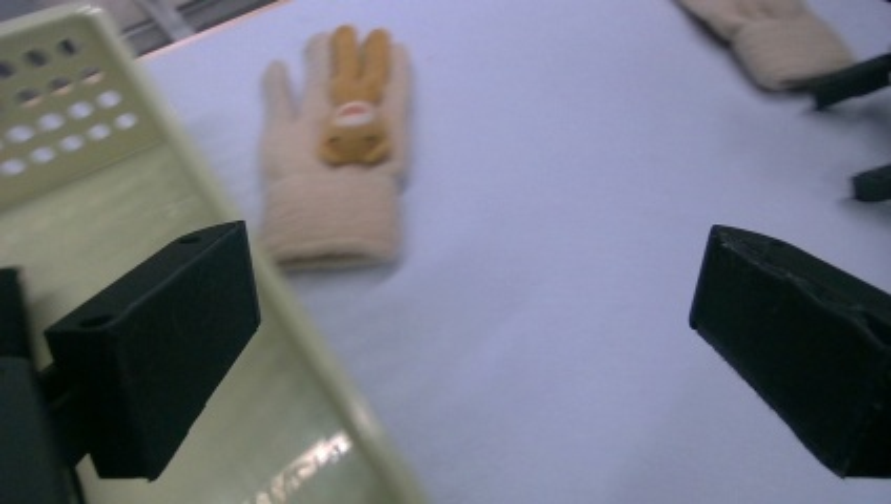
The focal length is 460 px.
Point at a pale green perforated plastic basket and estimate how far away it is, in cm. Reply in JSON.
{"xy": [110, 190], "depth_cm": 26.3}
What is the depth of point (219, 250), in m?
0.07
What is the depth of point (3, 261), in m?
0.24
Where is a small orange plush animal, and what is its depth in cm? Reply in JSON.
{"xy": [354, 135], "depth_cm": 25.6}
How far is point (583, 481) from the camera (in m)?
0.19
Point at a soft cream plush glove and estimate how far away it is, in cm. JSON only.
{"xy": [333, 194], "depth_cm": 24.2}
